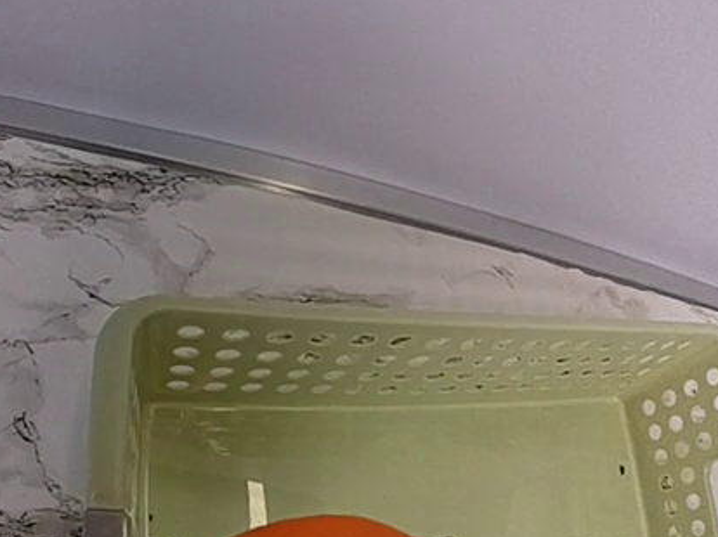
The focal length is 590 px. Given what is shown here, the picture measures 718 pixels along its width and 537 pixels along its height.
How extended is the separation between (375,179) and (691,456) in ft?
0.807

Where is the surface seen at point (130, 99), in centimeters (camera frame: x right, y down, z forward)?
(-12.9, -9.8, 30.8)

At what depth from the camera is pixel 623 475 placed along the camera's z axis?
0.978ft

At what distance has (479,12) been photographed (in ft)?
0.855

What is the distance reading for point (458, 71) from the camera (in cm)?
29.1

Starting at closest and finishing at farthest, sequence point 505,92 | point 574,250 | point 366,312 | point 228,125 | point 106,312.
point 366,312 < point 106,312 < point 505,92 < point 228,125 < point 574,250

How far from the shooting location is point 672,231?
390mm

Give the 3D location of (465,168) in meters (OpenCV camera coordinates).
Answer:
(0.066, -0.060, 0.352)

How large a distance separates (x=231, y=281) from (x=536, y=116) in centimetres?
18.9

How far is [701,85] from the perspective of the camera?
0.283 m

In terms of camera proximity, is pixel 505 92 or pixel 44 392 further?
pixel 505 92

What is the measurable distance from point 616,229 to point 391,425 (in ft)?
0.769

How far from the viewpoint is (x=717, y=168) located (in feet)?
1.097

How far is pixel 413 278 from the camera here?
316mm

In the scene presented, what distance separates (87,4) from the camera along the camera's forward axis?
25.4 centimetres

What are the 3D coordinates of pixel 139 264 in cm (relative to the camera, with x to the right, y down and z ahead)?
(-10.4, -0.2, 26.4)

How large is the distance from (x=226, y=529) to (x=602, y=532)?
0.198m

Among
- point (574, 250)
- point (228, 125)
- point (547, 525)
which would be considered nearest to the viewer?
point (547, 525)

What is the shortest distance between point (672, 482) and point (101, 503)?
0.285 metres

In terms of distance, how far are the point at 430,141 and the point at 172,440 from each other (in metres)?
0.216

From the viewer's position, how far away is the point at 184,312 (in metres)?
0.172

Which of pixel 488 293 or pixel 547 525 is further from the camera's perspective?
pixel 488 293

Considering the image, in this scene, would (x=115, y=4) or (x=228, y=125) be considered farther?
(x=228, y=125)
